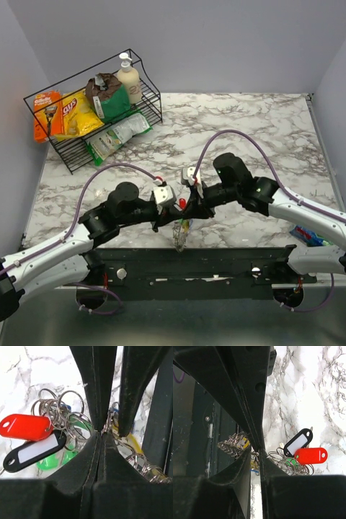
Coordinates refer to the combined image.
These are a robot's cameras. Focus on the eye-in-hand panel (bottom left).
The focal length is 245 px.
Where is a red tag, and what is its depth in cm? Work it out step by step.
Location: (26, 426)
Edges: (24, 439), (26, 414)
Size in the image = √((26 - 24)² + (439 - 414)²) = 25 px
Actual size ≈ 1.9 cm
Depth = focal length · actual size / size in the image = 245 · 1.9 / 25 = 18.6 cm
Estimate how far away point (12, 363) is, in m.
0.33
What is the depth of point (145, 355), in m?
0.09
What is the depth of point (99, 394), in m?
0.12
